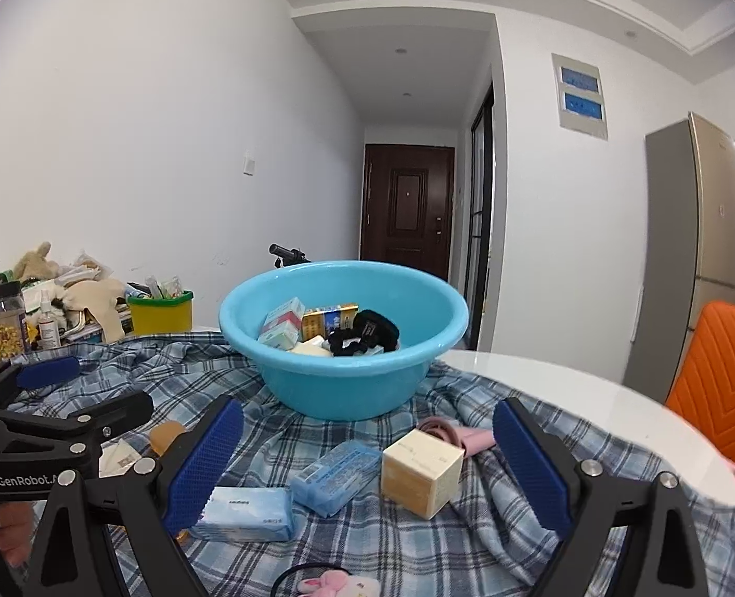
Prompt: how far away is the spot at pixel (282, 431) from the camera in this shot
Answer in feet.
Response: 1.0 ft

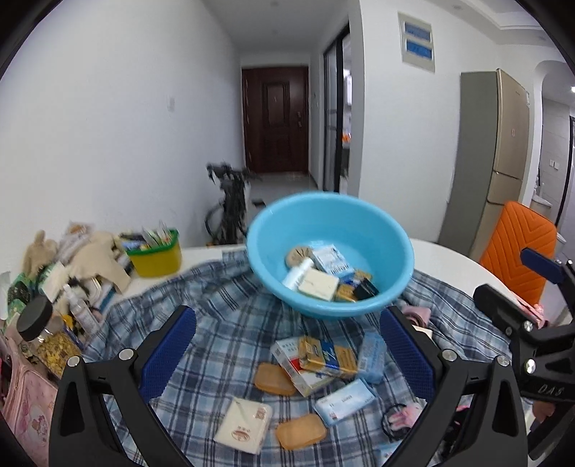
Prompt: how far away is the spot at pixel (169, 286) from the camera in this shot
Answer in feet.
Response: 1.4 ft

